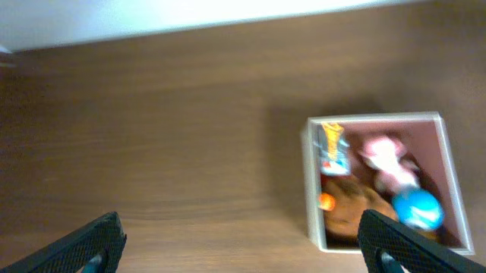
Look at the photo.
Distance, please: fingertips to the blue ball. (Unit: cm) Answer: ~35.6 centimetres.
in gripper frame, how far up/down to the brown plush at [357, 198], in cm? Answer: 16.6 centimetres down.
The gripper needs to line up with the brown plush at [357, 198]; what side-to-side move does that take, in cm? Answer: 16.6 centimetres right.
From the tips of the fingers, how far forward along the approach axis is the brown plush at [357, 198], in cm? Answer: ~21.3 centimetres.
